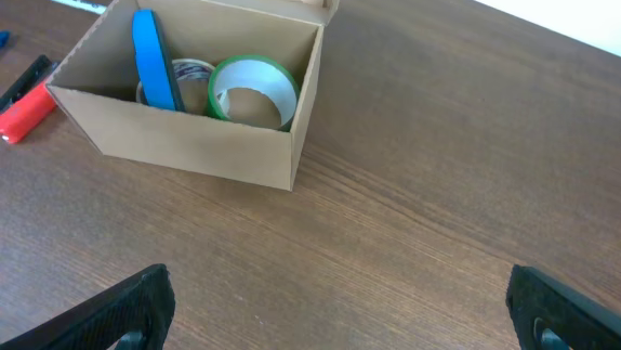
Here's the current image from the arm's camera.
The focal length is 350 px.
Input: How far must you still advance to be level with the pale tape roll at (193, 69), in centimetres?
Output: That'd be 32.4 cm.
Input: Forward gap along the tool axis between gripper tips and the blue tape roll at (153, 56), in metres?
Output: 0.253 m along the approach axis.
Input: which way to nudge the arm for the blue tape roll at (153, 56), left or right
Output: Left for the blue tape roll at (153, 56).
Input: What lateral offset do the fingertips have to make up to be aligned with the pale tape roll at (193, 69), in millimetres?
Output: 171 mm to the left.
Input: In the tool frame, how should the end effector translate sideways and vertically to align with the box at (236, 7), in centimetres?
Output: Move the gripper 10.5 cm to the left and 6.0 cm up.
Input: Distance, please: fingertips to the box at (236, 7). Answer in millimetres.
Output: The box at (236, 7) is 317 mm away.
